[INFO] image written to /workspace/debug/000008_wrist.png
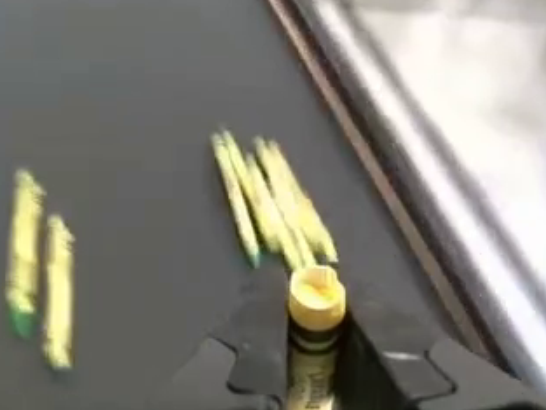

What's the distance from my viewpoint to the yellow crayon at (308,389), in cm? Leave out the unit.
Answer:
9.8
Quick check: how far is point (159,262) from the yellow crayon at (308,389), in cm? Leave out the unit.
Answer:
24.7
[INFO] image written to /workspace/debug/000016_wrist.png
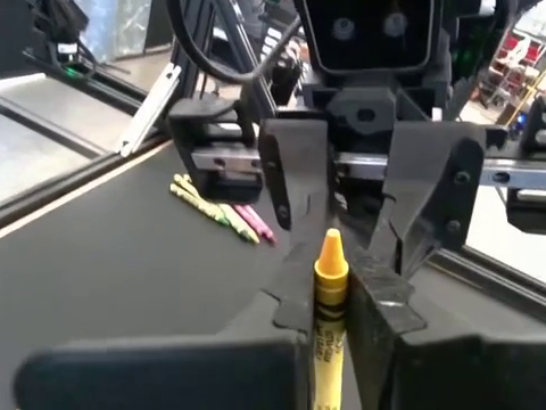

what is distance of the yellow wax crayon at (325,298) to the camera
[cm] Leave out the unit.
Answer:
9.4
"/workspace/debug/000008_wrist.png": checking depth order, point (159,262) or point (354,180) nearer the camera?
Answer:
point (159,262)
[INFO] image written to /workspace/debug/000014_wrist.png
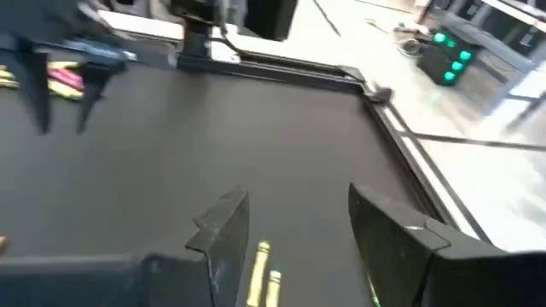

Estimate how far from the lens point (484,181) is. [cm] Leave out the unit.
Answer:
195.1
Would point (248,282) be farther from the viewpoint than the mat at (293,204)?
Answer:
No.
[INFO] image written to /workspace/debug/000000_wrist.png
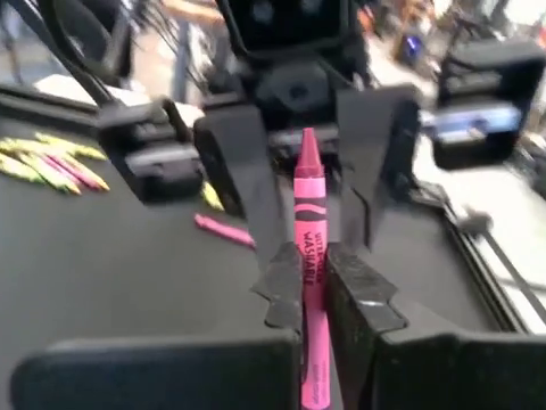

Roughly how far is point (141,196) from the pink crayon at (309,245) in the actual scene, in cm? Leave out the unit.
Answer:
11.3
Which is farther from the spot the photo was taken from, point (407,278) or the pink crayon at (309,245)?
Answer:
point (407,278)
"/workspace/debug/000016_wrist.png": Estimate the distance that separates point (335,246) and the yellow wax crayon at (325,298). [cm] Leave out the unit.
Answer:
1.4
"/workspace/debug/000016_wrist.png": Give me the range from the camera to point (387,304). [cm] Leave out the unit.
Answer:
7.5
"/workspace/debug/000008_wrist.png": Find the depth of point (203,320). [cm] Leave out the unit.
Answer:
32.4
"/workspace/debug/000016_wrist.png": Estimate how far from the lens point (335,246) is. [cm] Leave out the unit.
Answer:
9.1
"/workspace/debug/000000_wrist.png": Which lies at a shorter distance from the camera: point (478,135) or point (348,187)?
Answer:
point (348,187)
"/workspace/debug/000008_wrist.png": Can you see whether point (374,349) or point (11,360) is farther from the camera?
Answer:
point (11,360)
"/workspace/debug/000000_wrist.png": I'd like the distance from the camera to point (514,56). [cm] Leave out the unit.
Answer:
13.8
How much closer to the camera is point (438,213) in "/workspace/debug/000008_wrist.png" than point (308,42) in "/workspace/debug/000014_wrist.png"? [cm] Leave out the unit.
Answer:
253.7
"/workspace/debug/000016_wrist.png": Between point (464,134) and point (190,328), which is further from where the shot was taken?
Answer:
point (190,328)
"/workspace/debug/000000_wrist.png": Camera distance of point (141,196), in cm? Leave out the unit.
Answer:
18.5
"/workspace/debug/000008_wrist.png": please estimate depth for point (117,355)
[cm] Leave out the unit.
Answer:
29.4
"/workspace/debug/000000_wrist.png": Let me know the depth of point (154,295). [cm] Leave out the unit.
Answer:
34.4
